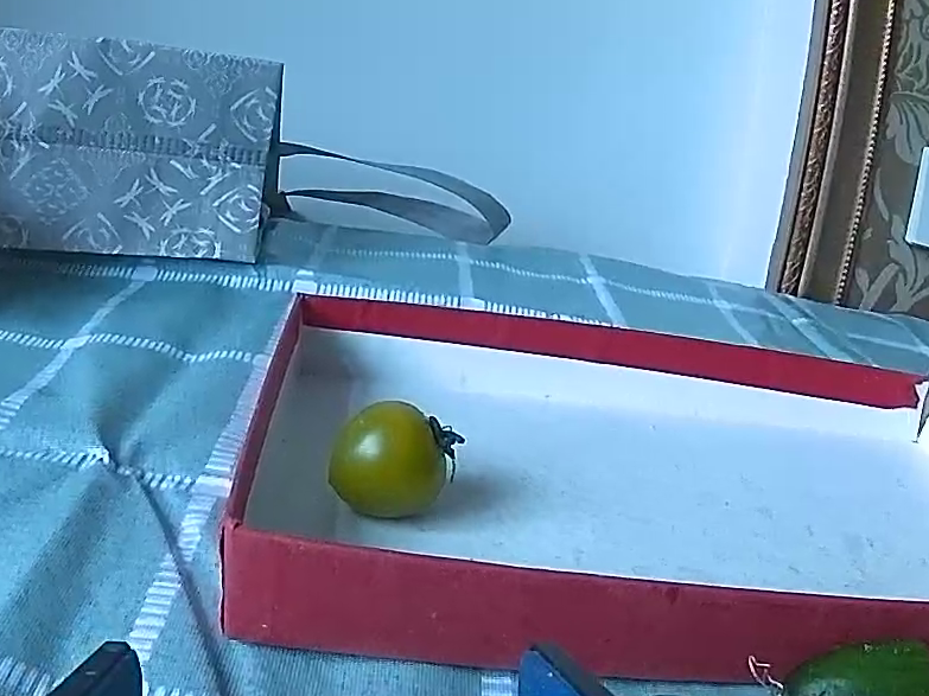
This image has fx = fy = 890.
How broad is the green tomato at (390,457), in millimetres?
36 mm
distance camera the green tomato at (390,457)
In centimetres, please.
27.1 cm
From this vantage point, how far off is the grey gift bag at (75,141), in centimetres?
47.6 cm
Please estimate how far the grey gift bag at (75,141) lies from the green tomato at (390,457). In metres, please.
0.319 m
